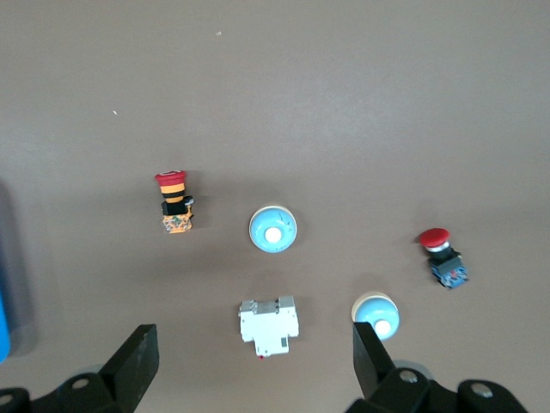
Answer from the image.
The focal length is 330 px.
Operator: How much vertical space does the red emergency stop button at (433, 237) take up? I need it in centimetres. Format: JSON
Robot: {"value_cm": 3}
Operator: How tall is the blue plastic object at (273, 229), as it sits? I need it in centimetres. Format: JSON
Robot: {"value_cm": 4}
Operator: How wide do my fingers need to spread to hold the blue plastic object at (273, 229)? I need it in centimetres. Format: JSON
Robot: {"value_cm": 6}
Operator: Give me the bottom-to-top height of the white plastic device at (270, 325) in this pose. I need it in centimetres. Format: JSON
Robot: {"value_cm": 4}
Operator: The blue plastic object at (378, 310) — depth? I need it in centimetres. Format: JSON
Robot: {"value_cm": 45}
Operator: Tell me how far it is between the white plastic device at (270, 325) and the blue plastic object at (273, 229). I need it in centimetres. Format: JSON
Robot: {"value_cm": 13}
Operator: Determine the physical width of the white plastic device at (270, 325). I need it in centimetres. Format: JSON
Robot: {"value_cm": 8}
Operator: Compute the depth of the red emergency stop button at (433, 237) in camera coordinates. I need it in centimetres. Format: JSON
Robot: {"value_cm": 44}
